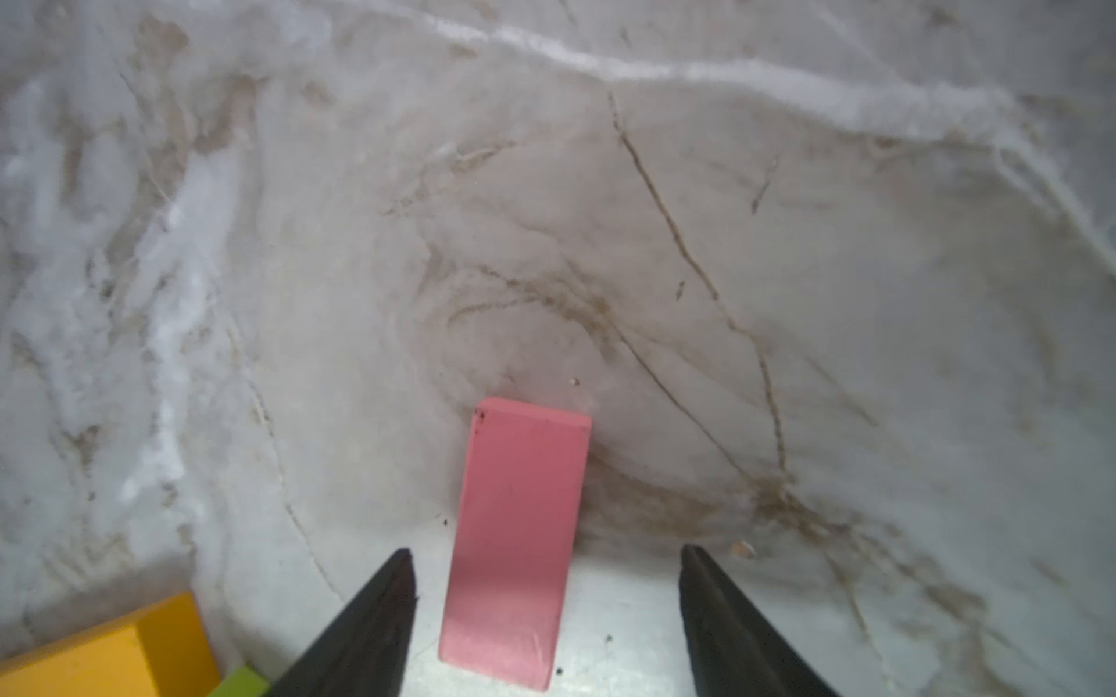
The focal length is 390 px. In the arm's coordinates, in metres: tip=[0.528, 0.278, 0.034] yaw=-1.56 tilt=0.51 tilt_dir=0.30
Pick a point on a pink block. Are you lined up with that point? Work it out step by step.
Pink block: pixel (512, 542)
Going straight down, the gripper lands at: (552, 569)
Gap right in the picture: about -0.009 m
Gap up in the picture: about 0.007 m
Picture right, in the arm's axes = (cos(yaw), sin(yaw)) = (cos(-1.56), sin(-1.56)) = (0.011, -1.000)
Picture up, in the arm's axes = (-sin(yaw), cos(yaw)) = (1.000, 0.011)
Move = gap right * picture right + gap up * picture up = -0.009 * (0.011, -1.000) + 0.007 * (1.000, 0.011) = (0.007, 0.009) m
Target = tip + move = (0.528, 0.278) + (0.007, 0.009) = (0.535, 0.287) m
Distance to move = sqrt(0.007^2 + 0.009^2) = 0.011 m
Lined up (within 0.02 m)? 0.011 < 0.02, so yes
